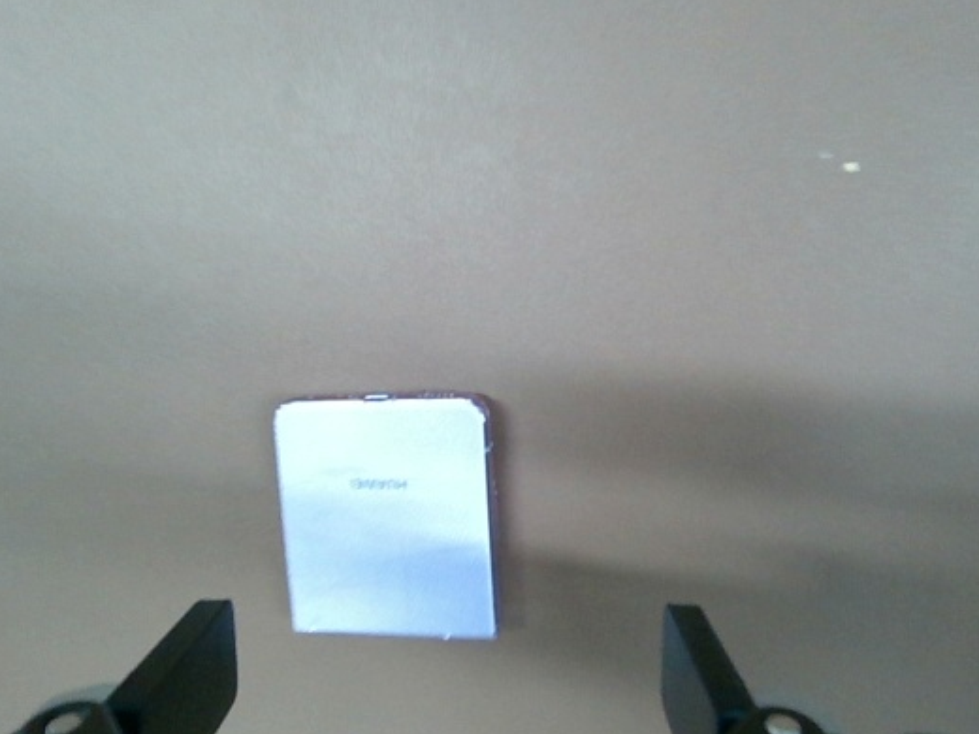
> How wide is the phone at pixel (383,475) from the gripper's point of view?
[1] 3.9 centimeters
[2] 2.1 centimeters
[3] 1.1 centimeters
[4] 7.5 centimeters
4
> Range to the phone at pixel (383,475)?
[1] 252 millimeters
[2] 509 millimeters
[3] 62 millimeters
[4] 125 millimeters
1
